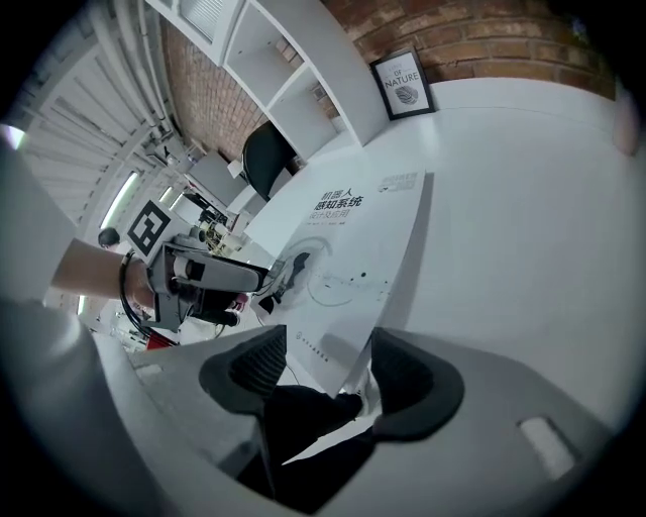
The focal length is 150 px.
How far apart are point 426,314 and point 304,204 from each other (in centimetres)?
30.8

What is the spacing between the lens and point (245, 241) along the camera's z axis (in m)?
2.865

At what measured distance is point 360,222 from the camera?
0.181 meters

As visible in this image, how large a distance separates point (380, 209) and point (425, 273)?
0.093 meters

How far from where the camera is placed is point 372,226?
16.9 cm

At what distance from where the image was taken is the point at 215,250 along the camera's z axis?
3.002 metres

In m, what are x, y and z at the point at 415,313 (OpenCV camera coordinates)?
(0.073, 0.049, 0.111)

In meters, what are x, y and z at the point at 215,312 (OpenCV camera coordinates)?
(-0.162, 0.085, 0.184)

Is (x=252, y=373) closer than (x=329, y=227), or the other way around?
(x=252, y=373)

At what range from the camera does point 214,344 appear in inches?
2.16

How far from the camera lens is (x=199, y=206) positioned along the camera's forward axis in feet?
9.654

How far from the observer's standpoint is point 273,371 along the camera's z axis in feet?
0.245

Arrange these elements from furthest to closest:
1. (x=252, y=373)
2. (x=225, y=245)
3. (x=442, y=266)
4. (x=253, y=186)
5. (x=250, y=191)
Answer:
(x=225, y=245), (x=250, y=191), (x=253, y=186), (x=442, y=266), (x=252, y=373)

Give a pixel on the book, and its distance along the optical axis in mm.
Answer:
(358, 237), 171 mm

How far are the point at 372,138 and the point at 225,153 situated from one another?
2.349 metres

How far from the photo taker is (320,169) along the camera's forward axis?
1.378ft

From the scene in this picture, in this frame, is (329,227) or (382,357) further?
(329,227)

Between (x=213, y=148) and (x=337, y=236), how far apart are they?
2.906 m
